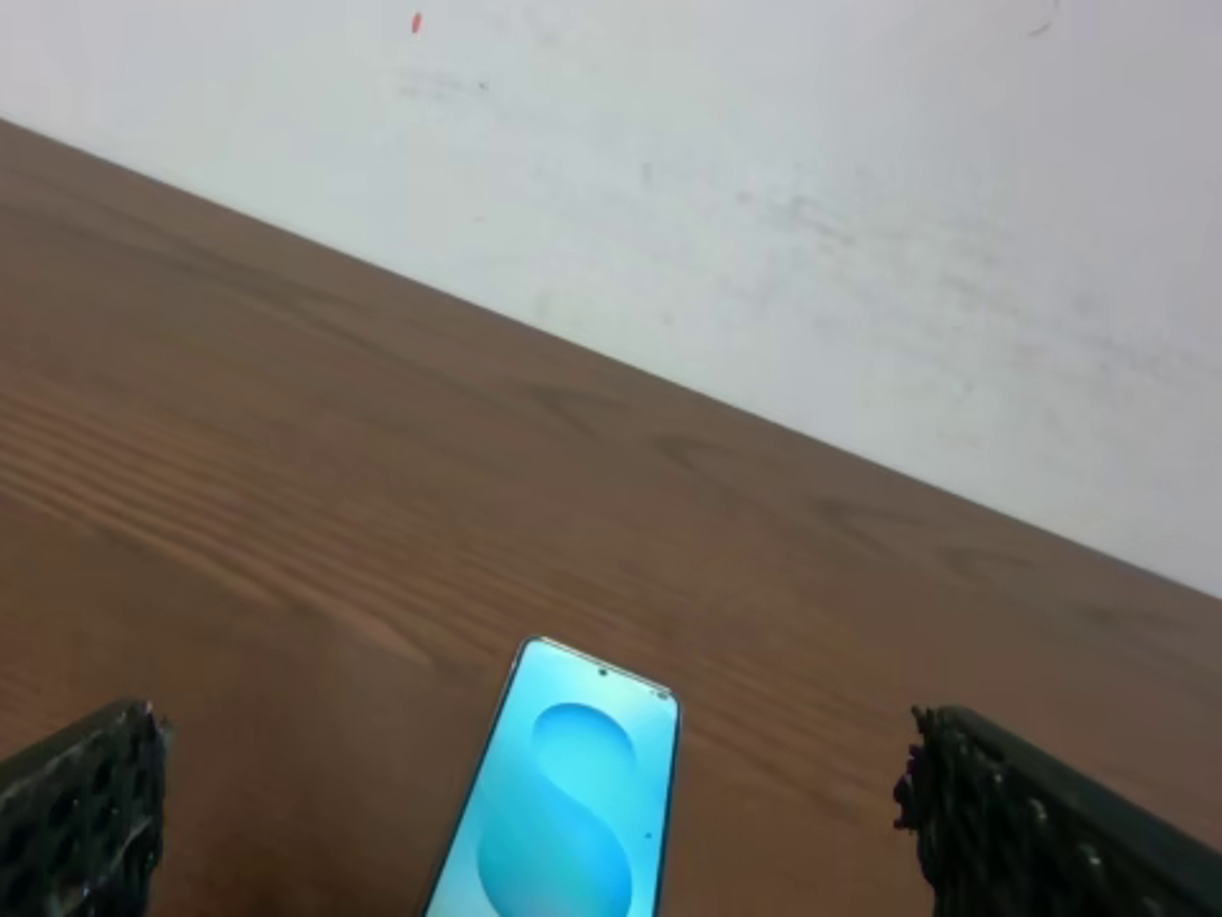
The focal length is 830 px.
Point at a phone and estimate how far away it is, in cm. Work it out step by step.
Position in the image: (556, 854)
Opposite edges: (476, 773), (663, 841)
Apparent span = √((663 - 476)² + (841 - 773)²) = 199 px
Actual span ≈ 6.8 cm
Distance from the camera = focal length × actual span / apparent span = 830 × 6.8 / 199 = 28.4 cm
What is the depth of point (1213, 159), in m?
0.510
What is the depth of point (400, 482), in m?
0.409
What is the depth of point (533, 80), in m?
0.542
